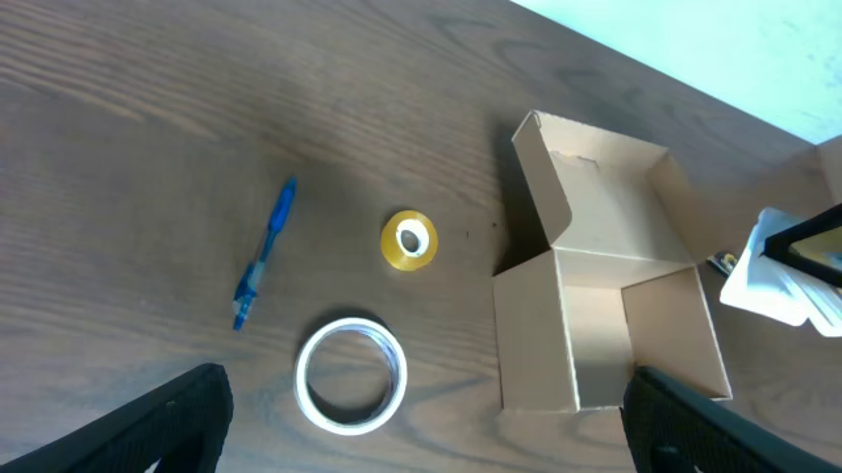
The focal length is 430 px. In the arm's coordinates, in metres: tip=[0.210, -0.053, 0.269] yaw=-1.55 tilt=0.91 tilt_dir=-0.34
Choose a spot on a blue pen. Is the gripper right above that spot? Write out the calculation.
Blue pen: at (246, 288)
Where the gripper would land: (272, 397)
Offset right in the picture ~ -0.031 m
Offset up in the picture ~ 0.083 m
Picture right, in the arm's axes = (cos(yaw), sin(yaw)) = (cos(-1.55), sin(-1.55)) = (0.021, -1.000)
Picture up, in the arm's axes = (-sin(yaw), cos(yaw)) = (1.000, 0.021)
Move = offset right * picture right + offset up * picture up = -0.031 * (0.021, -1.000) + 0.083 * (1.000, 0.021) = (0.082, 0.033) m
Goal = tip + move = (0.210, -0.053) + (0.082, 0.033) = (0.292, -0.020) m
Length of the move = sqrt(0.082**2 + 0.033**2) = 0.088 m
Lined up (within 0.02 m)? 0.088 >= 0.02, so no
